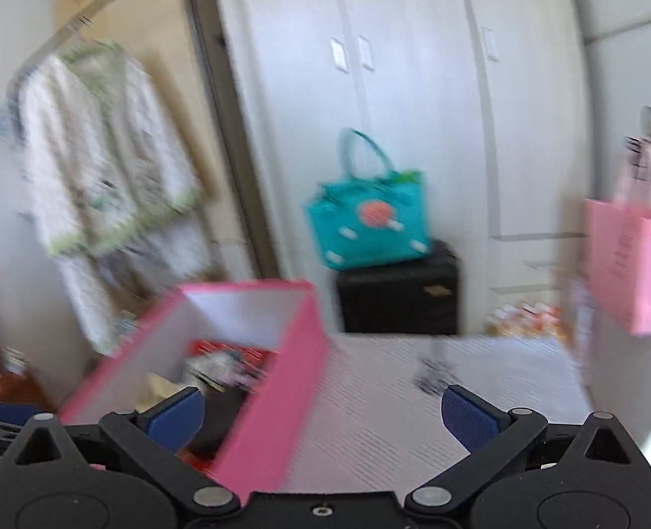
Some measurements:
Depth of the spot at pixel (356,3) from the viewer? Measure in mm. 855 millimetres
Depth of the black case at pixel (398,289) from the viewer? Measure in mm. 959 millimetres
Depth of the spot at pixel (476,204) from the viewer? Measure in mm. 1047 millimetres
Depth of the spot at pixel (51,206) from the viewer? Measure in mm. 776 millimetres
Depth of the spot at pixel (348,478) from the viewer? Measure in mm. 305 millimetres
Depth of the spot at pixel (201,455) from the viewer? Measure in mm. 301 millimetres
